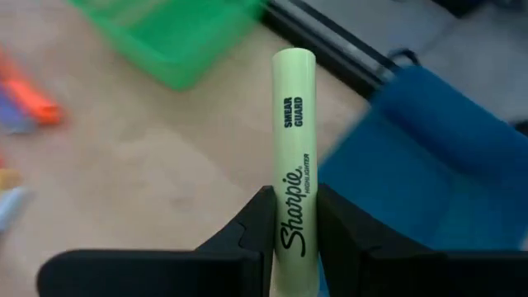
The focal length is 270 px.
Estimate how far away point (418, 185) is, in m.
0.241
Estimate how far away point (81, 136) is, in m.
0.218
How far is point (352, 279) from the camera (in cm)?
6.6
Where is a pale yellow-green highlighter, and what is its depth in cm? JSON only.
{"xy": [294, 60], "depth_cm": 9.7}
